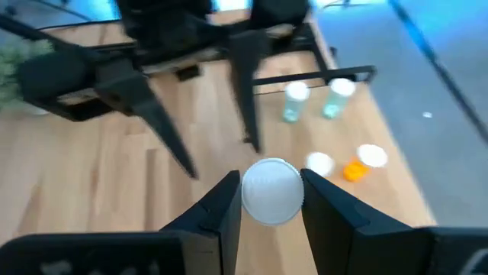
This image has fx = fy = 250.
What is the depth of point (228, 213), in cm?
7.0
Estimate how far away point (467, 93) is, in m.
1.668
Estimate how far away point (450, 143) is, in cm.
148.4
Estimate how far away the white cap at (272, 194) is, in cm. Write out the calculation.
Physical span ≈ 2.6 cm
Endpoints: (272, 158), (272, 224)
Apparent span = 224 - 158 = 66 px
Distance from the camera = focal length * physical span / apparent span = 250 * 2.6 / 66 = 9.8 cm
